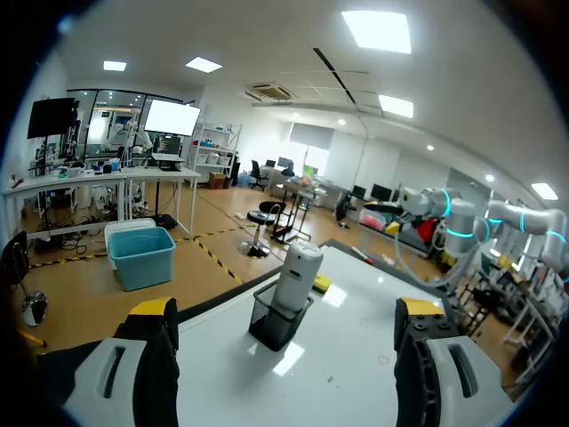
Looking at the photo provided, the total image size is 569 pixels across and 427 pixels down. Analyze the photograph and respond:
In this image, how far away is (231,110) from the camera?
14.257 feet

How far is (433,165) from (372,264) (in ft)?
15.400

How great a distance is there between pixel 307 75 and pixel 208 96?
272.5 centimetres

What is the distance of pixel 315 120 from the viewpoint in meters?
4.739

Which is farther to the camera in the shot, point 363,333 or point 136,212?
point 136,212

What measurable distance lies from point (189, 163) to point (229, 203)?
1.815 meters

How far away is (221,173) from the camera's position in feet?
15.625

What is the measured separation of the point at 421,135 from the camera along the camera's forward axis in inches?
112.27

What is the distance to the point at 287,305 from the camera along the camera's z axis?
257 mm

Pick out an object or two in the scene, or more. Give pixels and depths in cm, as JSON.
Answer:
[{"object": "inspection probe", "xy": [296, 276], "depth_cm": 24.2}]

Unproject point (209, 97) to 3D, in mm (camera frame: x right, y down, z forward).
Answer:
(-2005, -3093, 3711)

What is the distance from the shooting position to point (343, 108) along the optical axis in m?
3.527

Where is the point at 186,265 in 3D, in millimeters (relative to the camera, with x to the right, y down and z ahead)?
(-935, 416, 1502)

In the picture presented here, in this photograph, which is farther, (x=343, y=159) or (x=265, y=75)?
(x=343, y=159)

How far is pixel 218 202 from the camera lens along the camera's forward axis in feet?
11.222

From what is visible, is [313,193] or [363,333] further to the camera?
[313,193]

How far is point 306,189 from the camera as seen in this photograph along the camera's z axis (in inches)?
93.59

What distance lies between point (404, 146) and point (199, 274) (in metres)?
5.118
